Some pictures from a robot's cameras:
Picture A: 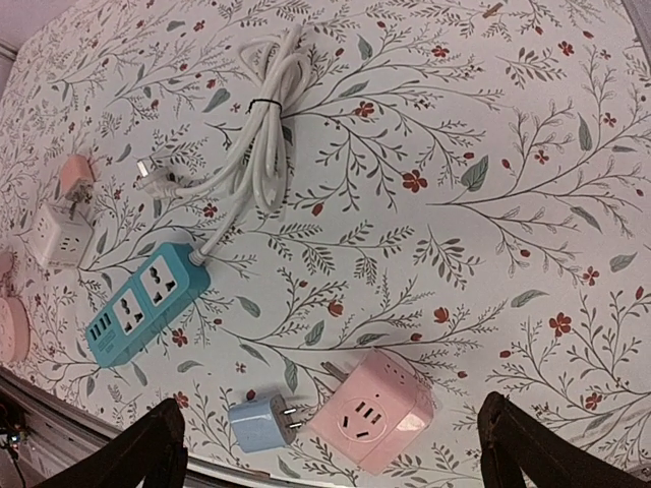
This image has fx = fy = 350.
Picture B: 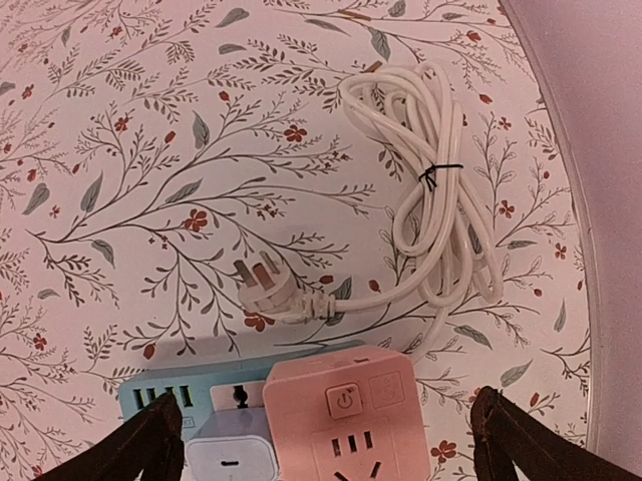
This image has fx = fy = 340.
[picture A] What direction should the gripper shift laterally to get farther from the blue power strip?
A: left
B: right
B

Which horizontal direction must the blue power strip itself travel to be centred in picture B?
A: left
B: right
B

